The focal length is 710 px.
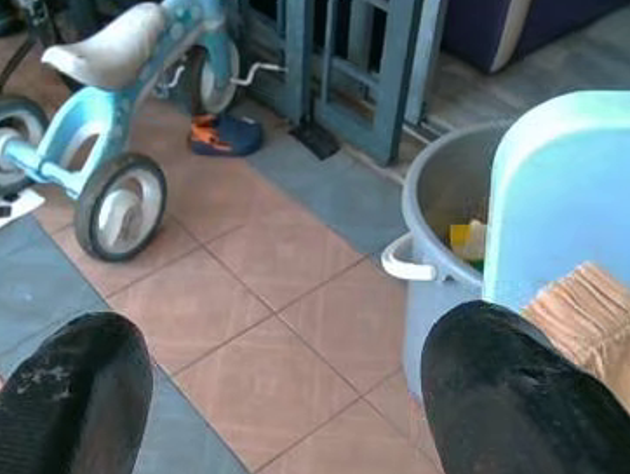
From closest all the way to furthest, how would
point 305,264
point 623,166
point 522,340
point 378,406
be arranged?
point 522,340 → point 623,166 → point 378,406 → point 305,264

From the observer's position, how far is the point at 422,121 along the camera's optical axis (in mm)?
1356

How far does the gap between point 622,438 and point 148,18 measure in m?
1.185

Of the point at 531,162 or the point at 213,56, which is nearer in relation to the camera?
the point at 531,162

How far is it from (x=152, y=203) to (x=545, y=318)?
2.954 ft

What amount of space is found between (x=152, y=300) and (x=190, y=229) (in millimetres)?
160

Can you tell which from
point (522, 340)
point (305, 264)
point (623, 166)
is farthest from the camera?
point (305, 264)

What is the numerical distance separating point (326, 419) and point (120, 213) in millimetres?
432

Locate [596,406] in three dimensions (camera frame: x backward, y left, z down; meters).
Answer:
(-0.070, -0.027, 0.017)

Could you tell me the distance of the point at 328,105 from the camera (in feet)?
4.327

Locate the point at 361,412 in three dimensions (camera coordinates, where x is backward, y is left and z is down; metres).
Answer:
(-0.948, -0.062, 0.236)

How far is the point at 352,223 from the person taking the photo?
3.910 feet

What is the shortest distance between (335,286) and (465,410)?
39.75 inches

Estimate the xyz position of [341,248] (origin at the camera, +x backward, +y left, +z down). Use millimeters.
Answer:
(-1153, -41, 20)

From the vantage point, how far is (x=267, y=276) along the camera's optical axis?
3.632ft

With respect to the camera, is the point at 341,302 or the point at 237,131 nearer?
the point at 341,302

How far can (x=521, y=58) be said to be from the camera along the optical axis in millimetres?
1493

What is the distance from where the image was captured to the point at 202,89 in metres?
1.321

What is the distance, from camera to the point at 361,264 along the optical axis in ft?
3.718

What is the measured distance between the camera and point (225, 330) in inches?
40.56

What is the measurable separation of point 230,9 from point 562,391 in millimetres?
1363

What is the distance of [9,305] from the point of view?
1.042 metres
